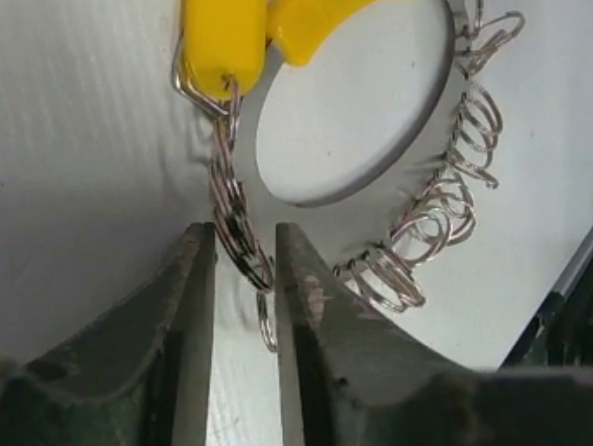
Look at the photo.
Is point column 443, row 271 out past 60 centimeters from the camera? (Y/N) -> N
